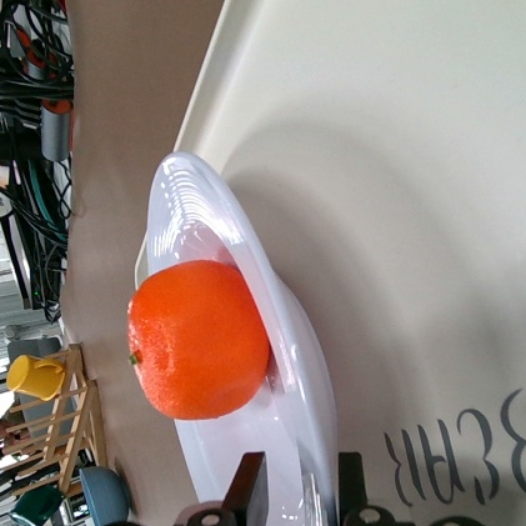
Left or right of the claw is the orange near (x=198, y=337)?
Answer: I'm going with left.
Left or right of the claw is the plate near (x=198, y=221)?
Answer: I'm going with left.
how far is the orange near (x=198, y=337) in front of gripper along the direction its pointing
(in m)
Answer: Looks like 0.037 m.
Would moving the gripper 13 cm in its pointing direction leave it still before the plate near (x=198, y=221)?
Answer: no
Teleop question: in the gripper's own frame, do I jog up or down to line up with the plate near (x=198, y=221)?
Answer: The gripper should go up.
